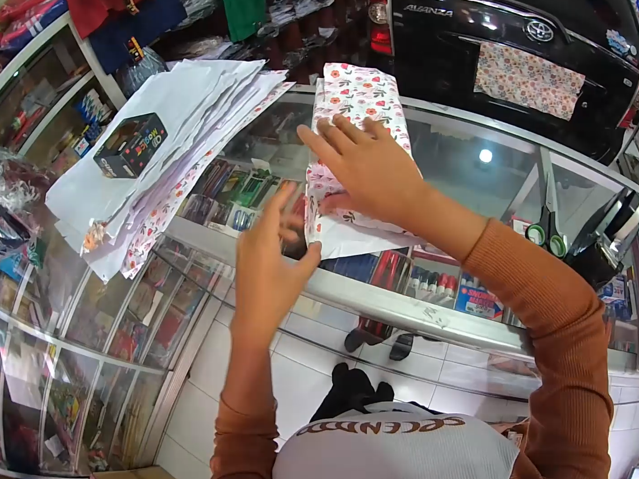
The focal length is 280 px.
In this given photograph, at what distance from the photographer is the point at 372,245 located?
0.29 metres

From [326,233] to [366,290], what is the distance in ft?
0.28

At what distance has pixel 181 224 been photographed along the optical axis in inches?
14.70

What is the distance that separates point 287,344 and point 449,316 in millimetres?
1176

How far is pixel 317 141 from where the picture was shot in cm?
27.2

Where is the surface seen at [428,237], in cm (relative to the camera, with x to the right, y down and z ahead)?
(9.9, -0.2, 24.2)

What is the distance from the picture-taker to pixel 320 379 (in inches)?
47.49

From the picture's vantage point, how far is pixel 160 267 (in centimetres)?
120.3

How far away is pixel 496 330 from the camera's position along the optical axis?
0.765 feet

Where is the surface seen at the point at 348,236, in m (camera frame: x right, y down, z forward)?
(0.033, -0.004, 0.313)

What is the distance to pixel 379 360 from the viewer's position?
3.876 feet

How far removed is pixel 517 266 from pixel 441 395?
3.853 feet

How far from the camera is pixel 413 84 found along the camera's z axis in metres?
1.73

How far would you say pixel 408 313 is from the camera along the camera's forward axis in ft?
0.87

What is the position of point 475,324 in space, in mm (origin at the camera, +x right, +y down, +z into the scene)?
(158, 88, 242)
